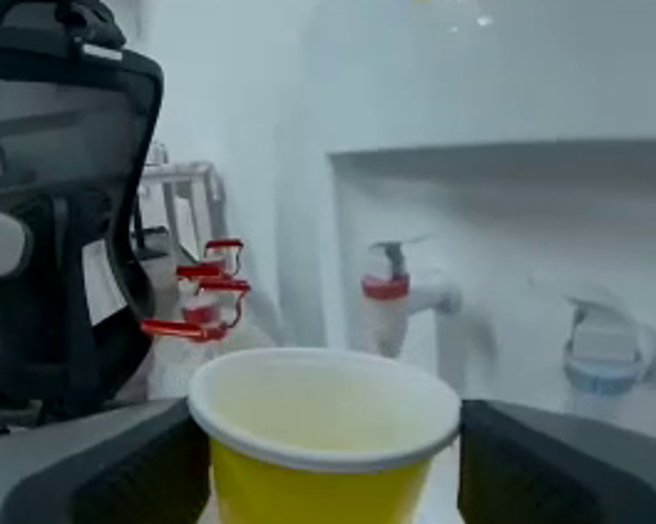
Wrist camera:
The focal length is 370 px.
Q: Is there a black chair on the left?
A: Yes, there is a black chair on the left.
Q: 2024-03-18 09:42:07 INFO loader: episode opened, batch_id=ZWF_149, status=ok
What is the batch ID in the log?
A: ZWF_149
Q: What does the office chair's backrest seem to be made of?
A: It seems to be made of black mesh with a plastic frame.
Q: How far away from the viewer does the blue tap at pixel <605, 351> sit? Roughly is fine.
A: 0.12 meters
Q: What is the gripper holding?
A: A yellow paper cup
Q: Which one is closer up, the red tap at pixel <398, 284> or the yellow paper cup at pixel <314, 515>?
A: the yellow paper cup
